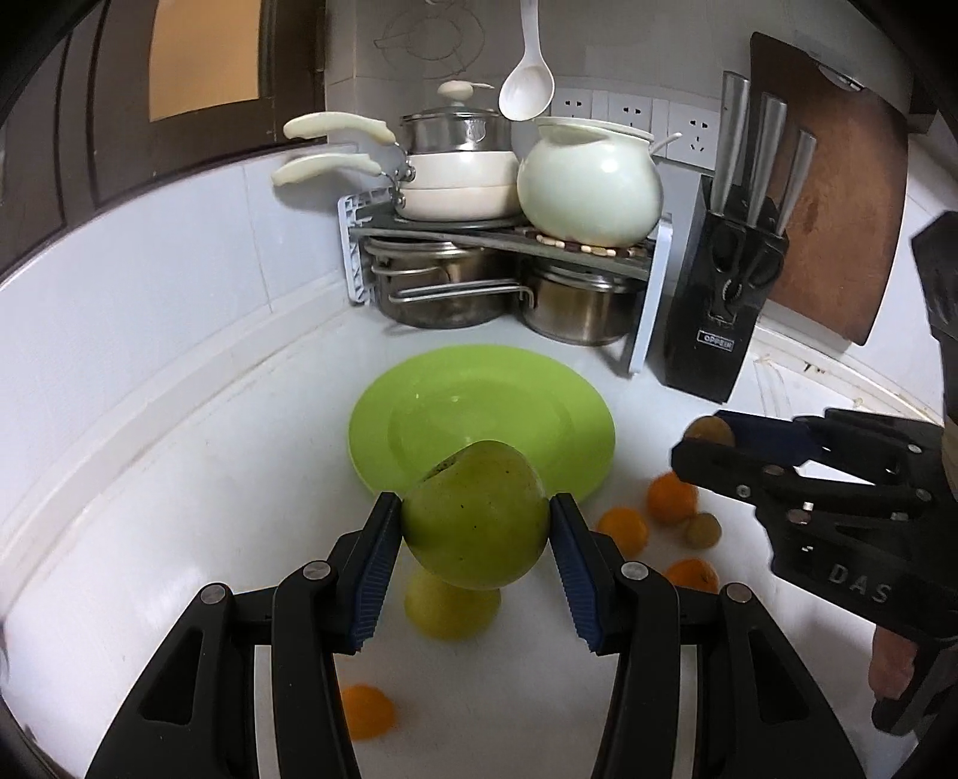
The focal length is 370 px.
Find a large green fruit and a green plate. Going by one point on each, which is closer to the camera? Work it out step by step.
Large green fruit: at (477, 515), depth ≈ 9.9 cm
Green plate: at (447, 398), depth ≈ 34.9 cm
Compare the depths: 9.9 < 34.9
Closer to the camera: large green fruit
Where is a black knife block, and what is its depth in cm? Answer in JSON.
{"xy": [706, 331], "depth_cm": 32.3}
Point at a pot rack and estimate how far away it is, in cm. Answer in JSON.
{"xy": [364, 214], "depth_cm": 44.3}
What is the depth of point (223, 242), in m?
0.316
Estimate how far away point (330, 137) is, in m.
0.418
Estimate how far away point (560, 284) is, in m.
0.393
